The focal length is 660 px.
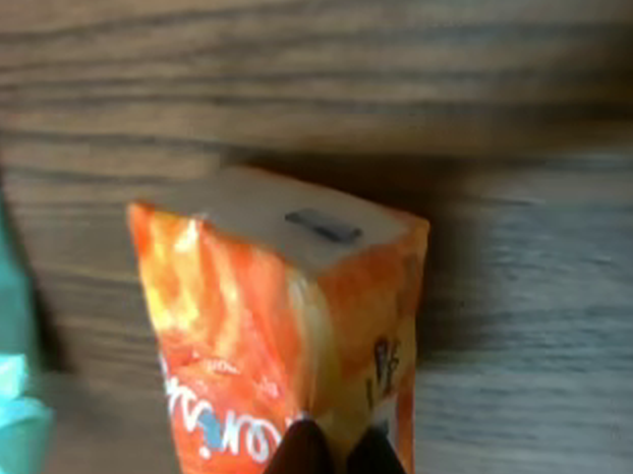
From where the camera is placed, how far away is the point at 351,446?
0.295ft

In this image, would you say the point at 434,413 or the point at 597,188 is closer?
the point at 597,188

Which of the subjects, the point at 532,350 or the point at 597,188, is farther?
the point at 532,350

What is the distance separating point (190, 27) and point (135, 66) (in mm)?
16

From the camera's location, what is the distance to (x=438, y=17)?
0.341ft

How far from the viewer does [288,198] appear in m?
0.114

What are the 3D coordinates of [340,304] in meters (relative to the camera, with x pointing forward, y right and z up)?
(0.088, 0.003, -0.009)

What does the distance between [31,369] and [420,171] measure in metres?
0.119

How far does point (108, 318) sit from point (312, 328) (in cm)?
10.1

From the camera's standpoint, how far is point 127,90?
0.135m

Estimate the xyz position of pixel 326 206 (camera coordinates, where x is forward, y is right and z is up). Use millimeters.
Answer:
(112, 2, 5)

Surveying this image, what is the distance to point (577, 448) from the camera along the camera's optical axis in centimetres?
13.4

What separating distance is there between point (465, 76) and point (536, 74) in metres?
0.011

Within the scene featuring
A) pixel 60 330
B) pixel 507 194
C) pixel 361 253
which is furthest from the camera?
pixel 60 330

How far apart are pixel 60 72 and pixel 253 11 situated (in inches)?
1.95

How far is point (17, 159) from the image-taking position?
0.519 feet

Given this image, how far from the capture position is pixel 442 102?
4.35 inches

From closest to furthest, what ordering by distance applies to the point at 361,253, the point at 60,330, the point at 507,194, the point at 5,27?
the point at 361,253, the point at 507,194, the point at 5,27, the point at 60,330

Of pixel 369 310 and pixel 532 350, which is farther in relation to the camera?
pixel 532 350

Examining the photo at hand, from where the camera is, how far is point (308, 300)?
0.086m

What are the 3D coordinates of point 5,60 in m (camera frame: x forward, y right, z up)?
(0.145, -0.068, 0.039)

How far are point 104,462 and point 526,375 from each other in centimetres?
13.9

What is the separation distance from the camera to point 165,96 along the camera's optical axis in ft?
0.434
